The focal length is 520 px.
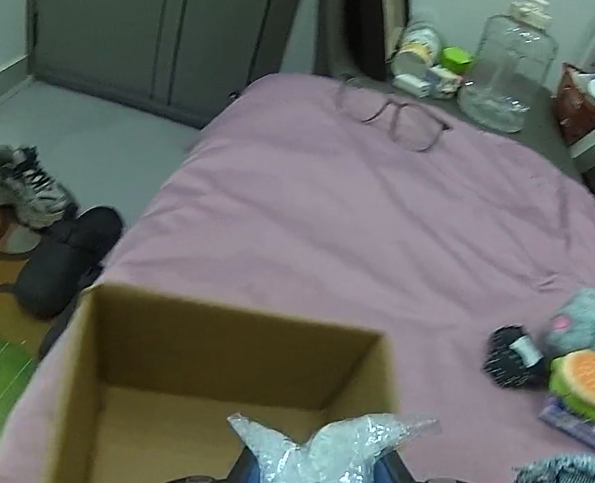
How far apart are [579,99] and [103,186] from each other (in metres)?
1.00

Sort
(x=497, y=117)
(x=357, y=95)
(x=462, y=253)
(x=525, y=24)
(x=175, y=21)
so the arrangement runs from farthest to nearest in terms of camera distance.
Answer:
(x=175, y=21), (x=497, y=117), (x=525, y=24), (x=357, y=95), (x=462, y=253)

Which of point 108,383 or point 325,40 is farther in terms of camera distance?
point 325,40

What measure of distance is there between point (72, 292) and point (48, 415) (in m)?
0.63

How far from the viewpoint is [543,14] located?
68.2 centimetres

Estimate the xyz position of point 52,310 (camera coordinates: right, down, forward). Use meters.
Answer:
(-0.428, 0.106, 0.828)

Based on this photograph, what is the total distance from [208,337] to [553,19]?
1053 mm

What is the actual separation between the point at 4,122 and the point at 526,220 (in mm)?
1300

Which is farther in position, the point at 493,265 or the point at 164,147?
the point at 164,147

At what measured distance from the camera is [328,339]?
26.7 centimetres

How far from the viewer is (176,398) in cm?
30.0

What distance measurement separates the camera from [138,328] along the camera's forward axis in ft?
0.85

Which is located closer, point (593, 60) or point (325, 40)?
point (325, 40)

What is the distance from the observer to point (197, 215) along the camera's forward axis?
16.74 inches

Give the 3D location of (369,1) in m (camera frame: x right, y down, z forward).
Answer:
(0.104, -0.374, 0.733)

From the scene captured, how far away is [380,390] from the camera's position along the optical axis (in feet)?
0.81

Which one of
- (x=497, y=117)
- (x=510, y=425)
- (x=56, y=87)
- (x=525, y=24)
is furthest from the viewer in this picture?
(x=56, y=87)

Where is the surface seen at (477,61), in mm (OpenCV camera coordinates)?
(286, -306, 784)

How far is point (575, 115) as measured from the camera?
2.704 ft

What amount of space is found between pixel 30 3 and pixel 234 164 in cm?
123.9

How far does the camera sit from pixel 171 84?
4.386 feet

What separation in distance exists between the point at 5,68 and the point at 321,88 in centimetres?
115.2

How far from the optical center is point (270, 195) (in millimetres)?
463
